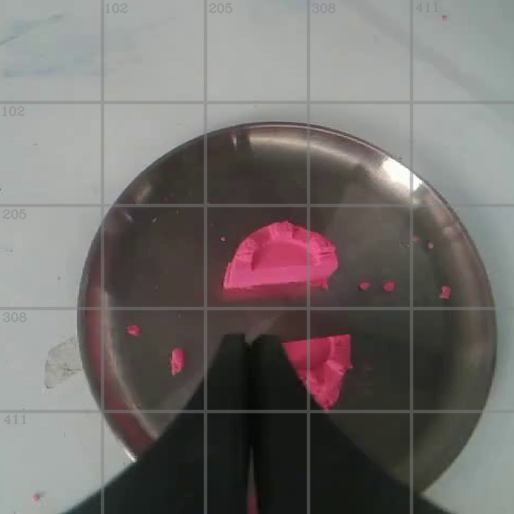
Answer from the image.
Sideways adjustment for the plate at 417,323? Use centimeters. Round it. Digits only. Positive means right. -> 11
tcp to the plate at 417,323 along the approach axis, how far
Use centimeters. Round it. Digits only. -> 20
